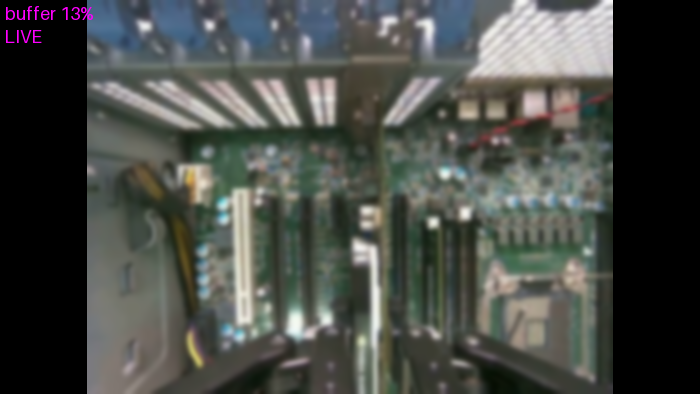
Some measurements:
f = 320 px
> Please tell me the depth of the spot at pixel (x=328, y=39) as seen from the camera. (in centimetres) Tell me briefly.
About 10.1 centimeters.
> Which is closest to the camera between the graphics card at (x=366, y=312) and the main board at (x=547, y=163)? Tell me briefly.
The graphics card sits closer.
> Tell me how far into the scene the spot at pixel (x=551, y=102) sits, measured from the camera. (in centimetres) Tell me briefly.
About 19.4 centimeters.
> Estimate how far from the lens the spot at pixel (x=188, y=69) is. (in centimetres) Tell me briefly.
Around 10.9 centimeters.
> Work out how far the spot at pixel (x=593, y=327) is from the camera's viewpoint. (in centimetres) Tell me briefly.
It's roughly 22.7 centimeters from the lens.
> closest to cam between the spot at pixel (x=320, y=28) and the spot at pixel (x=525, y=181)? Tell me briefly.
It looks like the spot at pixel (x=320, y=28) is nearer.
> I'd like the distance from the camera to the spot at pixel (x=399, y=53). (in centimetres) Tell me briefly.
Around 10.9 centimeters.
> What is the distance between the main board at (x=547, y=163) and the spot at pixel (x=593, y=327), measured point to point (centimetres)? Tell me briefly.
It's about 12.1 centimeters.
